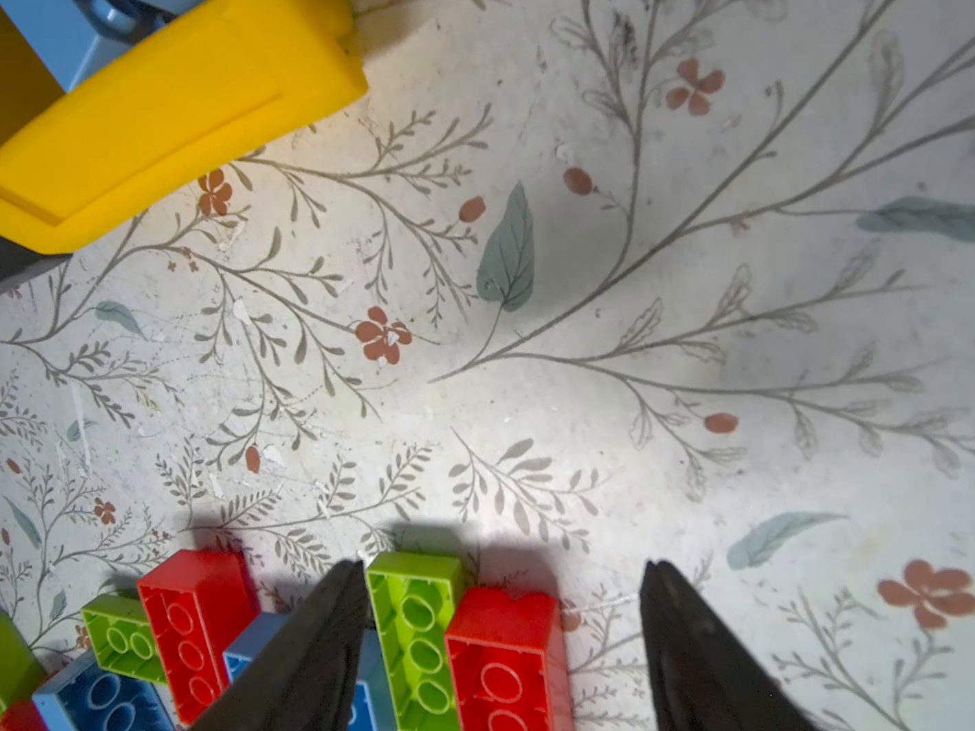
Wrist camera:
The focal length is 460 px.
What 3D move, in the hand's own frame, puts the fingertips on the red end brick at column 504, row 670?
It's 0.2 centimeters to the left, 7.2 centimeters down and 2.5 centimeters forward.
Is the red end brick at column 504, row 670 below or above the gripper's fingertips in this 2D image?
In the 2D image, the red end brick at column 504, row 670 is below the gripper's fingertips.
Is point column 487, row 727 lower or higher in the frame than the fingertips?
In the frame, point column 487, row 727 appears lower than the fingertips.
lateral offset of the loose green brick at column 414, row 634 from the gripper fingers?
3.4 centimeters to the left, more or less.
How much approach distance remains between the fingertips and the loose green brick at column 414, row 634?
3.8 centimeters or so.
